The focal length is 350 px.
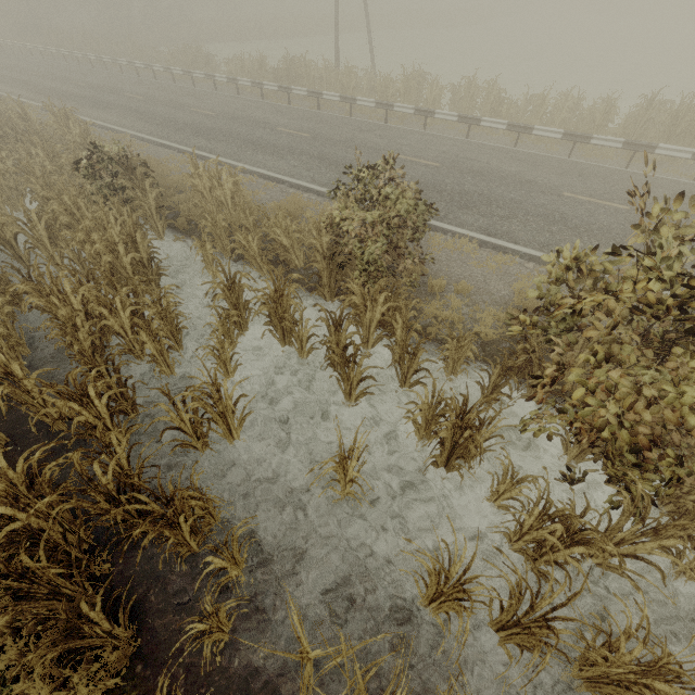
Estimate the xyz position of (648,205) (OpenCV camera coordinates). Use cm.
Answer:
(868, -408, 1001)

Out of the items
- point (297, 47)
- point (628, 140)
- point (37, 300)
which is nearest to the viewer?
point (37, 300)

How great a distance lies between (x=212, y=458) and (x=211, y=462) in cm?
5

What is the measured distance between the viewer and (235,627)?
13.2ft

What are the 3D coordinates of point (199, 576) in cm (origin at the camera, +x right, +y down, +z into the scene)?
(-186, 288, 437)

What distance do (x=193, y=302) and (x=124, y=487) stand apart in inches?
199

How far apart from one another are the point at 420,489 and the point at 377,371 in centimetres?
232

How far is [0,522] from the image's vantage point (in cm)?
394

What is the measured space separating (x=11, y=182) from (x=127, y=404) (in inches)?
412

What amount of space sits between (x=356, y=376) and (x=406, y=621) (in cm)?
317

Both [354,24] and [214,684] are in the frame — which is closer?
[214,684]

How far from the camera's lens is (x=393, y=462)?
18.0 ft

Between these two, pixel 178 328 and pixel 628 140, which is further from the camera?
pixel 628 140

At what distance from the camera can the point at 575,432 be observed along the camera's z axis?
5172mm

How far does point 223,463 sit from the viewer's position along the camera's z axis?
5.43m

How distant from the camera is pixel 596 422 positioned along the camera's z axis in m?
3.69

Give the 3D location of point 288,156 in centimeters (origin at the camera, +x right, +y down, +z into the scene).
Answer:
(-221, -710, 1295)

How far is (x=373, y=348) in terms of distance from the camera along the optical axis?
693cm

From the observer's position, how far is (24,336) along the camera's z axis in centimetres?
727

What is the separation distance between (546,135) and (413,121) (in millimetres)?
6536

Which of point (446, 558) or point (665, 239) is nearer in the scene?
point (665, 239)

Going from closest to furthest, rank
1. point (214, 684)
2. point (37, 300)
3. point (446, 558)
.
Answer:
1. point (214, 684)
2. point (446, 558)
3. point (37, 300)
